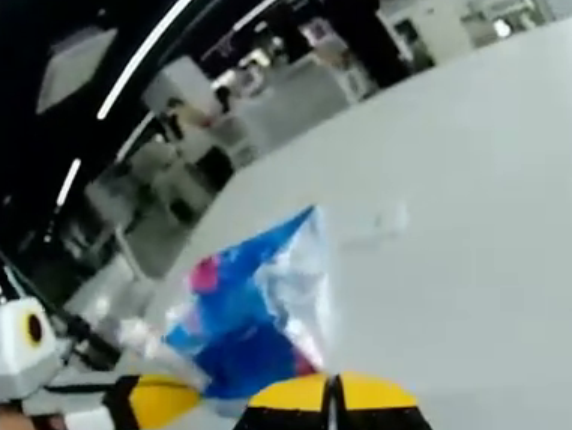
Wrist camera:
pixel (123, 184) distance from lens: 461 cm.
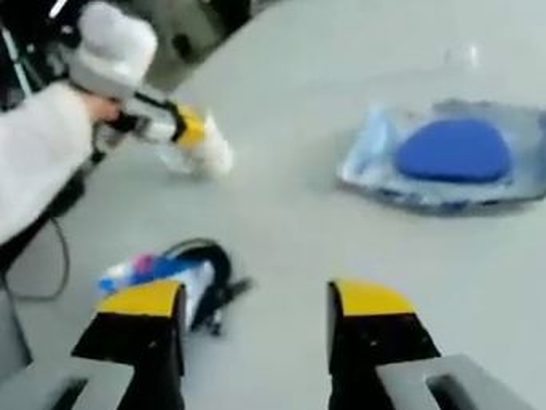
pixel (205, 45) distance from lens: 400 cm.
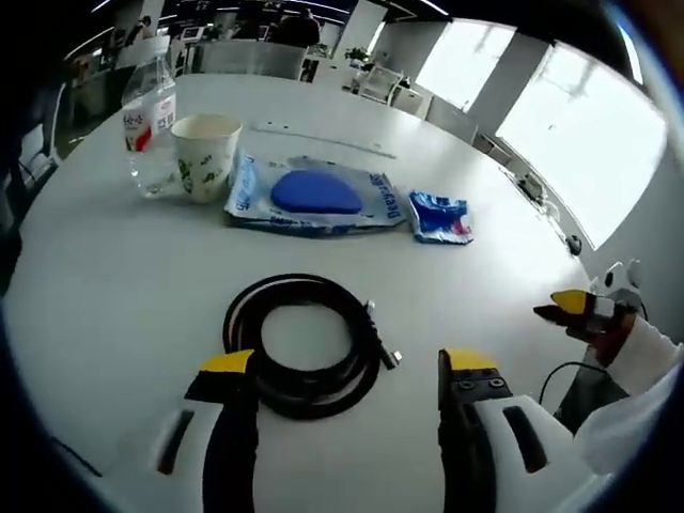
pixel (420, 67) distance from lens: 311 cm.
